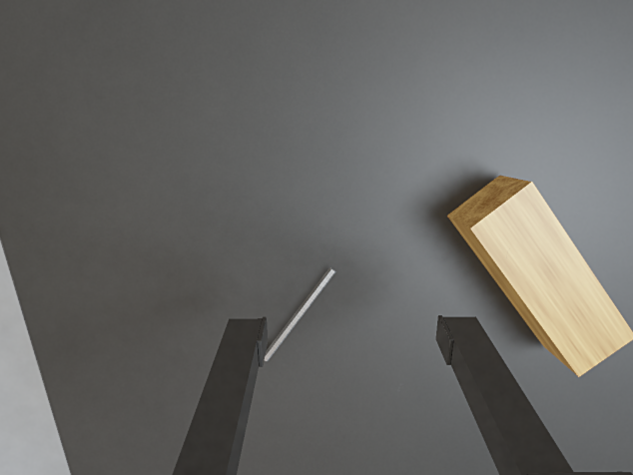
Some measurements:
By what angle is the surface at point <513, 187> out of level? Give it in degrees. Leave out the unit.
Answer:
90
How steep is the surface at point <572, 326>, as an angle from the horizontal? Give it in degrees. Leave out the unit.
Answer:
0
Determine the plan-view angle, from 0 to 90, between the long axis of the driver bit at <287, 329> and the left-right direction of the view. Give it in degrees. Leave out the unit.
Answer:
54
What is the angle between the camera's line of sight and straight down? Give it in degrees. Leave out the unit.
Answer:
14
